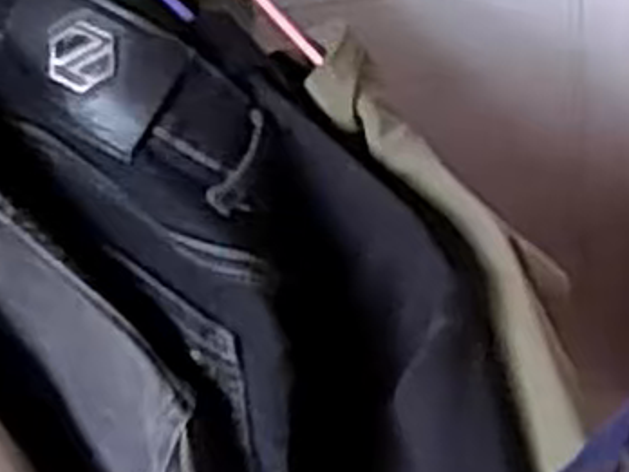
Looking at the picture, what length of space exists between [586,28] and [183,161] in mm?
400

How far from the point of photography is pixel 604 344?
3.385 feet

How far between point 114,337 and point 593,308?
0.522 meters

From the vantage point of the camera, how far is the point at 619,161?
972 mm

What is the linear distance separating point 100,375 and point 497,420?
181 millimetres

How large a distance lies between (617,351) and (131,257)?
0.536 m

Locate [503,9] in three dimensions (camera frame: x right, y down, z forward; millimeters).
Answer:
(124, -149, 873)

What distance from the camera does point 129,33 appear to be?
1.900 ft

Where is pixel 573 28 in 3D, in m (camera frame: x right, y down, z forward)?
(0.172, -0.139, 0.879)

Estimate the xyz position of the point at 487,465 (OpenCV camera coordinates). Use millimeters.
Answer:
(81, 109, 631)

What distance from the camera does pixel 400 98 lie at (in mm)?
915

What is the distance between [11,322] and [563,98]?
41.9 cm

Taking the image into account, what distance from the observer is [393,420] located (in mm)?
634

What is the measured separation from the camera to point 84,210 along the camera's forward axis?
0.616 meters

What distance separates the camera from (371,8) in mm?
863

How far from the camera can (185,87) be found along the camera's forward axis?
0.581 metres

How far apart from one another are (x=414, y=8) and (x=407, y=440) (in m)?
0.339

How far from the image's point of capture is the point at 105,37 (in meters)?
0.582
